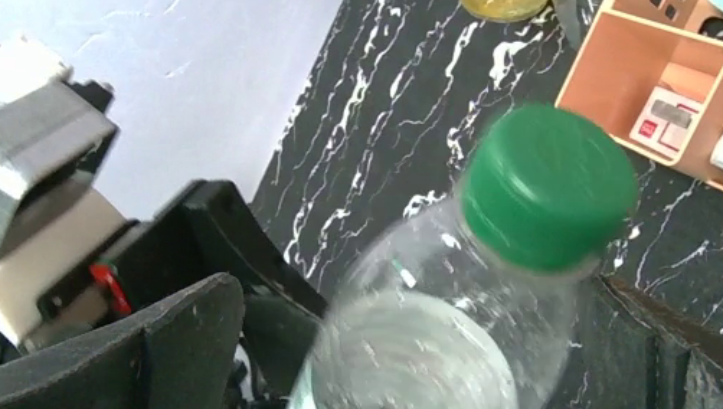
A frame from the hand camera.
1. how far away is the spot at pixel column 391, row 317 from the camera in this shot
I'd say 14.6 cm.
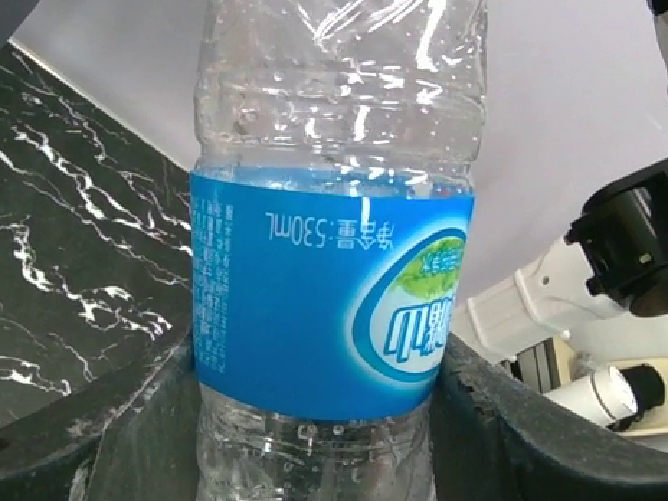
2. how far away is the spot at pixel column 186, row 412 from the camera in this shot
I'd say 12.0 cm.
